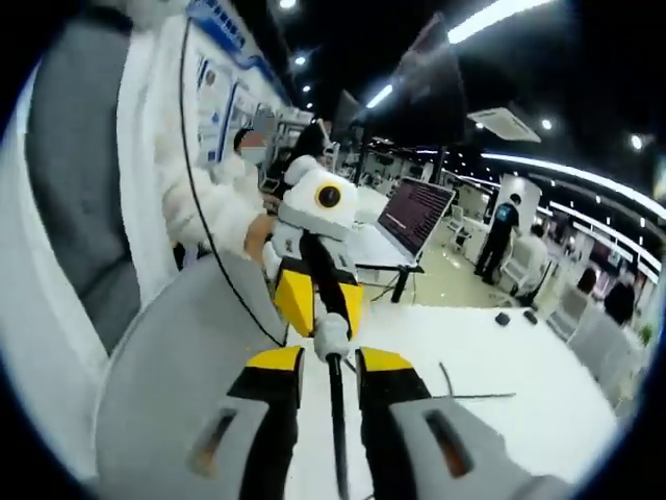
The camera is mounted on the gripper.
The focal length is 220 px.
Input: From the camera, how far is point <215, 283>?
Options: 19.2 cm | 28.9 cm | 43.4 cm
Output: 28.9 cm
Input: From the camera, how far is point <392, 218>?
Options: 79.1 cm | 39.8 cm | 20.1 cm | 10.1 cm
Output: 79.1 cm
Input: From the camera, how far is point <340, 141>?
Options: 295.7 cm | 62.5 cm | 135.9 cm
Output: 135.9 cm
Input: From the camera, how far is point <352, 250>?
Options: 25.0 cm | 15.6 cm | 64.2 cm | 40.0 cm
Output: 64.2 cm
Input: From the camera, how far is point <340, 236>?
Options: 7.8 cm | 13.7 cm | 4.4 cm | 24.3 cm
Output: 24.3 cm
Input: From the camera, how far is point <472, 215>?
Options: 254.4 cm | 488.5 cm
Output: 488.5 cm
